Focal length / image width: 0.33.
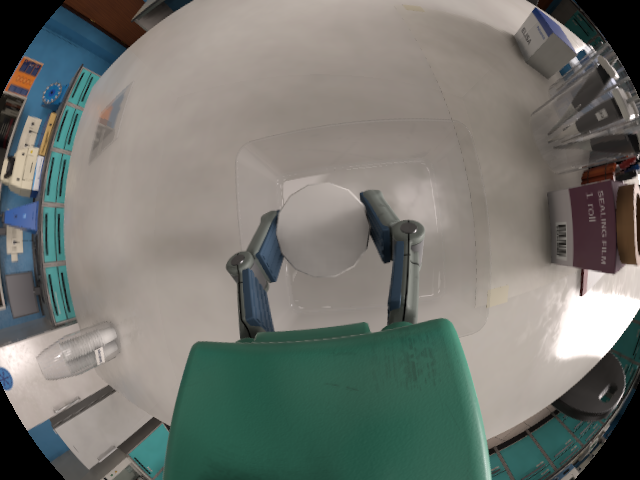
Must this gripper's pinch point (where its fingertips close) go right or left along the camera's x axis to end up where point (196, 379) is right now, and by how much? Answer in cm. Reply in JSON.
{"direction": "left", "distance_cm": 3.3}

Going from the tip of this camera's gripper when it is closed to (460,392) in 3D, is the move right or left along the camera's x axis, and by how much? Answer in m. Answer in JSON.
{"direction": "right", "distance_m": 0.024}

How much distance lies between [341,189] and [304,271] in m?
0.050

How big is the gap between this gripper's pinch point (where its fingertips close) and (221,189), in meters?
0.188

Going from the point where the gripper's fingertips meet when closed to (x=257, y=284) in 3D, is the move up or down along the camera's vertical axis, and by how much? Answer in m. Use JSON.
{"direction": "down", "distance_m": 0.030}

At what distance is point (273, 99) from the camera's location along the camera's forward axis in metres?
0.237

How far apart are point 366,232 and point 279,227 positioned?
0.049 meters

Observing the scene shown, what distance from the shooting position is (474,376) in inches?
8.18

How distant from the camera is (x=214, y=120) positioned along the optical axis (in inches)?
9.85

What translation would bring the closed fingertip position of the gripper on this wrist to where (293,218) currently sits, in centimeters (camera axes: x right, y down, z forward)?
(-1.7, -0.2, -1.0)

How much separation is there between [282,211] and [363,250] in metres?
0.050

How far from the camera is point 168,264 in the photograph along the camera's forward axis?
269 mm

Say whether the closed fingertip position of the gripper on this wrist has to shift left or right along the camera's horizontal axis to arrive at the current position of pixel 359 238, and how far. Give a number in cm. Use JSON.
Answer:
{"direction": "right", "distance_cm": 1.9}

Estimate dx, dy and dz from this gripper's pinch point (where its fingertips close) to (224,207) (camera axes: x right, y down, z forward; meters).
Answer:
(-0.125, -0.032, 0.123)

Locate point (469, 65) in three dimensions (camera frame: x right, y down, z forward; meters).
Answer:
(0.237, -0.277, 0.190)

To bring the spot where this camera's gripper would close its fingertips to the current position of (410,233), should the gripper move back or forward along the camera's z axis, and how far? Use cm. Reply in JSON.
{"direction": "back", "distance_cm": 4.3}

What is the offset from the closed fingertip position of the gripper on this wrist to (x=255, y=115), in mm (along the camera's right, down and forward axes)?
(-89, -158, 114)

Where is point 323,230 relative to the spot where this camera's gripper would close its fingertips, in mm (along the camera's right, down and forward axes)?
(0, 4, -12)

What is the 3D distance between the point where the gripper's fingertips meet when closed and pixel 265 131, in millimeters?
186

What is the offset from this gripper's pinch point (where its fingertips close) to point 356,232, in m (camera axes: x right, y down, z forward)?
(0.018, 0.006, -0.015)
